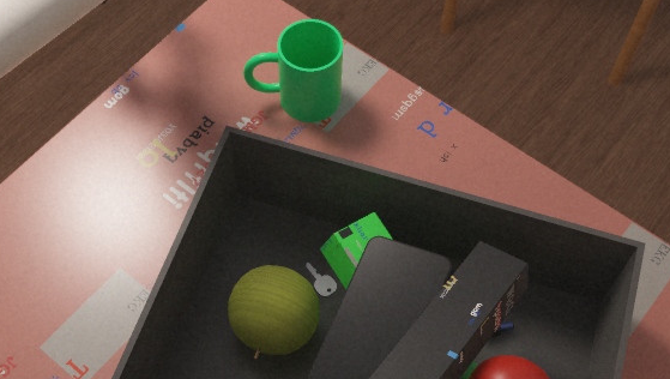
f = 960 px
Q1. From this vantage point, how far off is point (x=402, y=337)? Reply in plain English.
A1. That's 30.3 in.

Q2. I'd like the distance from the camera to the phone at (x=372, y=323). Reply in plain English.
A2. Maybe 31.5 in.

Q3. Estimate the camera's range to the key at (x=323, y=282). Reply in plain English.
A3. The depth is 36.3 in.

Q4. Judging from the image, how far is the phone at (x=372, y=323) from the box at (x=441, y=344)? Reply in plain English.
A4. Estimated: 2.6 in.

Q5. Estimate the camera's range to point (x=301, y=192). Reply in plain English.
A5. Estimated at 36.4 in.

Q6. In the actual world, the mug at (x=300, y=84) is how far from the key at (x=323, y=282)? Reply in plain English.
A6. About 7.9 in.

